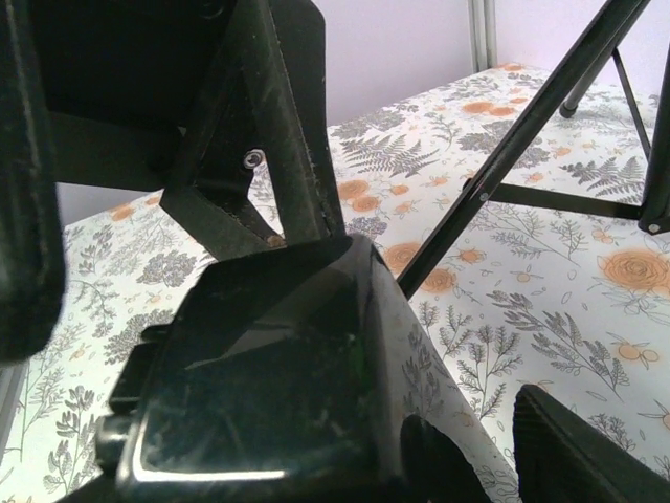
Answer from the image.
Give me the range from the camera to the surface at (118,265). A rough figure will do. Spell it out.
nineteen inches
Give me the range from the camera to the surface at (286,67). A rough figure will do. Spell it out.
four inches
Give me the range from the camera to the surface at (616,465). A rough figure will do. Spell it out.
two inches
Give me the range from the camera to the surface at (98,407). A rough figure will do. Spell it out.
thirteen inches
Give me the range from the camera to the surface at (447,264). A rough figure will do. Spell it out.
fourteen inches
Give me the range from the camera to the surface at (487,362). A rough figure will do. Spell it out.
eleven inches
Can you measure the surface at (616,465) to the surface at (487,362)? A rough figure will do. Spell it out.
nine inches
